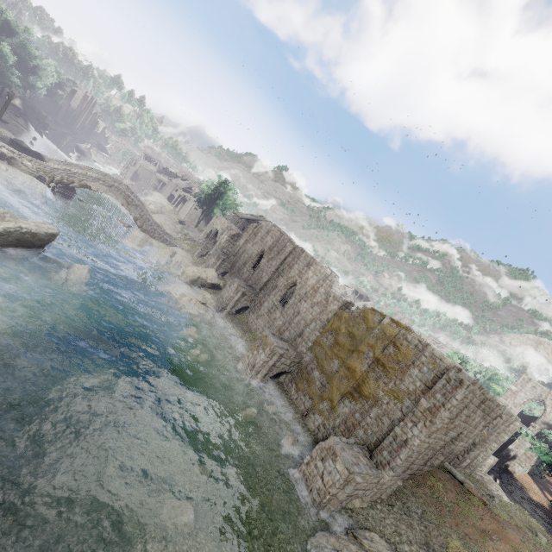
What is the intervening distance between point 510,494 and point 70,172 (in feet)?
181

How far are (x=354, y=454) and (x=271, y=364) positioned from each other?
26.7 feet

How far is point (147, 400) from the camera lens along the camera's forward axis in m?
14.6

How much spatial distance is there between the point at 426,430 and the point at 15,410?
725 inches

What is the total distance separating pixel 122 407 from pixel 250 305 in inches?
694

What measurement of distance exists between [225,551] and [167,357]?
11209mm

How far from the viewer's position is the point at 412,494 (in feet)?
54.9

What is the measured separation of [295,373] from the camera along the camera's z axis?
72.8 feet

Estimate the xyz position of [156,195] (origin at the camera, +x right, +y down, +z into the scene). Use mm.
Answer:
(-28106, -18974, 64938)

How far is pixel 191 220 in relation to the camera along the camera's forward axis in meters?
68.0

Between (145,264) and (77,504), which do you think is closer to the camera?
(77,504)

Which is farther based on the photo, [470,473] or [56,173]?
[56,173]

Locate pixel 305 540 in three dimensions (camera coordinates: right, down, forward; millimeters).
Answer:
(1288, 11441, 11945)

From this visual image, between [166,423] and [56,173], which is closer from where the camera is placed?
[166,423]

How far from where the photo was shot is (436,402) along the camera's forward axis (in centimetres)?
1479

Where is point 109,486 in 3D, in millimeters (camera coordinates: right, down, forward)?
(-5973, 7587, 9930)

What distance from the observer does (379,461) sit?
50.0 feet

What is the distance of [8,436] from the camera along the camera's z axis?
30.9ft

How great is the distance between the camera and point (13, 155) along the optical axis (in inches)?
1038

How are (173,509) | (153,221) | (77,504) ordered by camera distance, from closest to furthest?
1. (77,504)
2. (173,509)
3. (153,221)

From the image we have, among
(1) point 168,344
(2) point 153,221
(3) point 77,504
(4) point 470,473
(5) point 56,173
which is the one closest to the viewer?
(3) point 77,504

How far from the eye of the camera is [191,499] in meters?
10.7

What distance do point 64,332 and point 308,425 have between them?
16.2 meters
